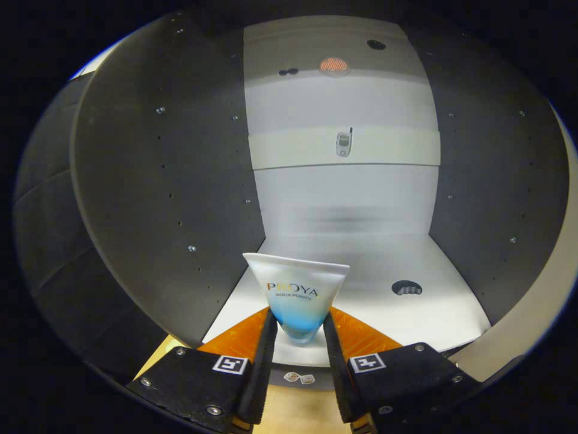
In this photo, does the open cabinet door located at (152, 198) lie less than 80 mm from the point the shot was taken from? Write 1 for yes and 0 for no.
0
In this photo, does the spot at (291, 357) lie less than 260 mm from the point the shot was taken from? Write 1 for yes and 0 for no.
1
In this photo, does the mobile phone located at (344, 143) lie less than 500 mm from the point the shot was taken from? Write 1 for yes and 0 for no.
1
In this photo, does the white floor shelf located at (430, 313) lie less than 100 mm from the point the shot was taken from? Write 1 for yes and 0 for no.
0
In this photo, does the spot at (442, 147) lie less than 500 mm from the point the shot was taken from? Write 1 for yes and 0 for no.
1
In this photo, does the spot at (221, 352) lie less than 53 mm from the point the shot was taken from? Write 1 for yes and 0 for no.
0
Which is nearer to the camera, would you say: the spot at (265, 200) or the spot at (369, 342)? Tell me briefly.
Looks like the spot at (369, 342).
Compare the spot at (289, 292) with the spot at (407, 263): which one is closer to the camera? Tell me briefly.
That would be the spot at (289, 292).
